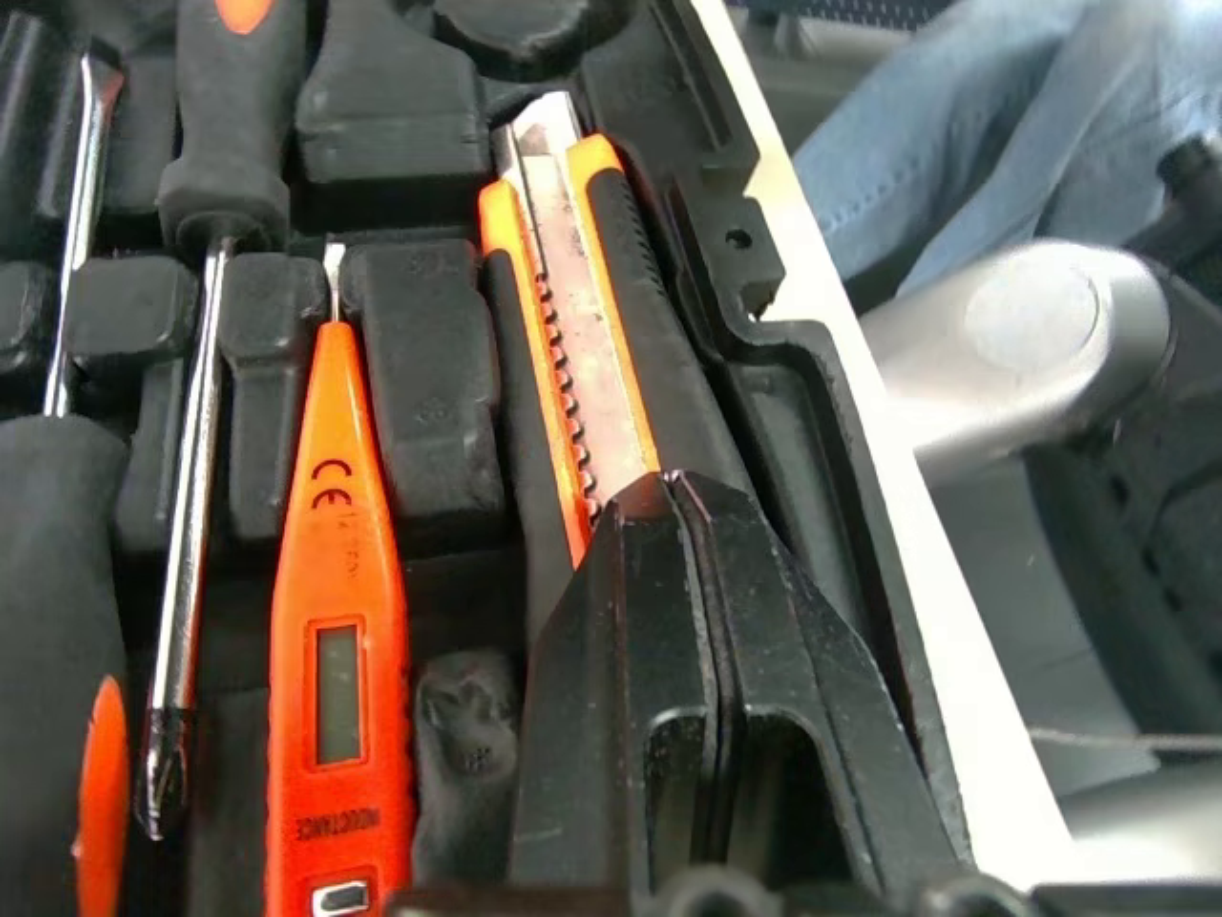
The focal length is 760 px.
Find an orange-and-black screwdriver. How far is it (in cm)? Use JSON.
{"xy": [340, 812], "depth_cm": 9.2}
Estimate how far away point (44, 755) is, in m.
0.09
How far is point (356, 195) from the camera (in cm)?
14.8
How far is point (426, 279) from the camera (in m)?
0.13
